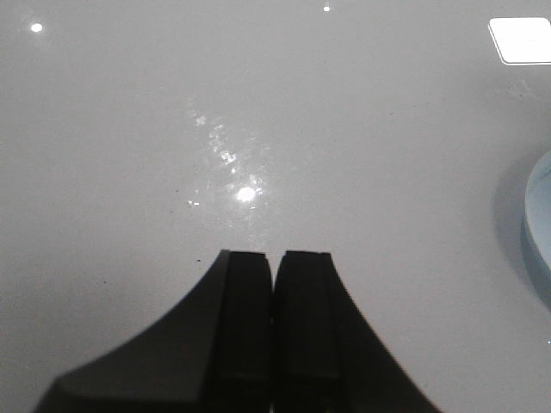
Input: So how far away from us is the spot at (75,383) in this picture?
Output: 63 mm.
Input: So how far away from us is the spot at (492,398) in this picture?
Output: 287 mm.
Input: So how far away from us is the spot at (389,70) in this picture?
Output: 447 mm.
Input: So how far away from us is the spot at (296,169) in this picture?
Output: 384 mm.
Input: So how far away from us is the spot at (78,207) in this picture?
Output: 367 mm.
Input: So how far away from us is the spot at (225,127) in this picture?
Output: 411 mm.
